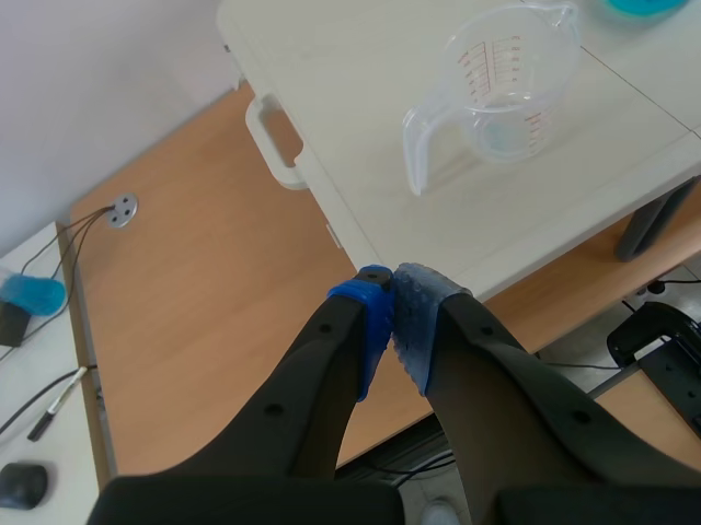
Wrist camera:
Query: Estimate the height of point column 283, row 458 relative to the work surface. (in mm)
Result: 268 millimetres
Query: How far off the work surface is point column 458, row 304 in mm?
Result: 229 millimetres
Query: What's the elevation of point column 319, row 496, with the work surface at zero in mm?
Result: 279 millimetres
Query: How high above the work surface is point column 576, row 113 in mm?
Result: 0 millimetres
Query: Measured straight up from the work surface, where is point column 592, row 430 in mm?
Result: 253 millimetres
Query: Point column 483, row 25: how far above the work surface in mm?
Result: 77 millimetres
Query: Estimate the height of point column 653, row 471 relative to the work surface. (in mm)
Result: 256 millimetres
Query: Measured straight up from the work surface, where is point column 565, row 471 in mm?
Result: 254 millimetres
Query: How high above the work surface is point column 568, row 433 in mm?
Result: 254 millimetres
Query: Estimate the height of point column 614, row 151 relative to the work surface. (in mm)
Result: 0 millimetres
